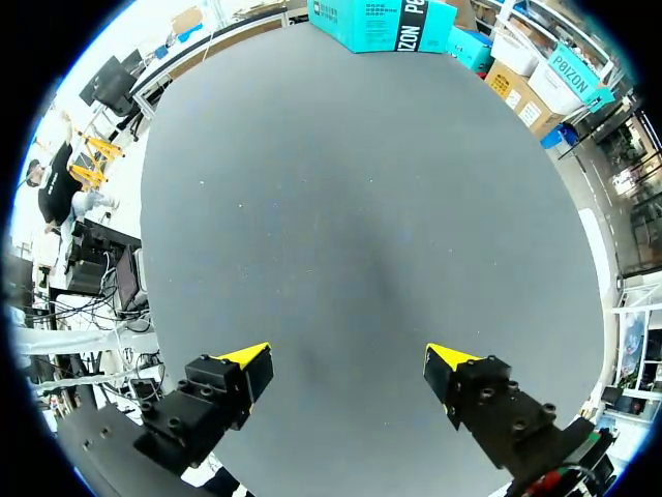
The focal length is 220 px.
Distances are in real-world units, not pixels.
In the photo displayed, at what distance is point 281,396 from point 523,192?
39.2 cm

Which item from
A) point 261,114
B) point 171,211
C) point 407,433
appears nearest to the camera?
point 407,433

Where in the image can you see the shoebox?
(383, 24)

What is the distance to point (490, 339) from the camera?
18.6 centimetres

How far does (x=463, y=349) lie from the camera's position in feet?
0.609

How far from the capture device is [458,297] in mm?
195

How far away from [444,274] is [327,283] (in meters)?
0.114

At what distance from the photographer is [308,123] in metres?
0.232

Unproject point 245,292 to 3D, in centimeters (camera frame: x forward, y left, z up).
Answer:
(19.7, 9.8, -2.8)

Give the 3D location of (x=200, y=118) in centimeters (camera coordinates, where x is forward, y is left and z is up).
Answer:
(24.5, 24.7, 24.7)

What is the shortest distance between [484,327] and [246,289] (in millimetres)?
248

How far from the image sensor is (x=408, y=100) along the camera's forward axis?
0.793ft

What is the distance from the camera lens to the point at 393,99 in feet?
0.792

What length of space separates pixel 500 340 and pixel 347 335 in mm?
171

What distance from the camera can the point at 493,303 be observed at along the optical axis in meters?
0.193

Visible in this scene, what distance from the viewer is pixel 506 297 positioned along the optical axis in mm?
194

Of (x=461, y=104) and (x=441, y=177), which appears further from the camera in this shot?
(x=461, y=104)
